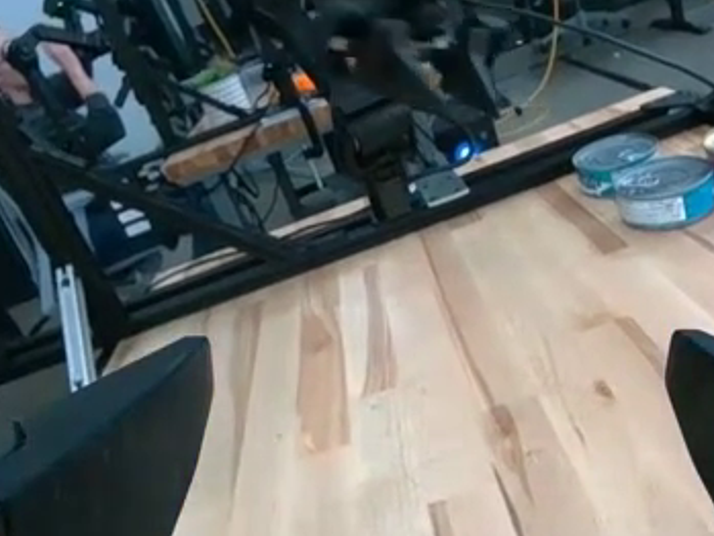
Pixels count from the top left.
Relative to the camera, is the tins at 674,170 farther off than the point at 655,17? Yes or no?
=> no
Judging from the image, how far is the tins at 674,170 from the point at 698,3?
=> 5101 millimeters
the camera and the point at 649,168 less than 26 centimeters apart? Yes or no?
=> no
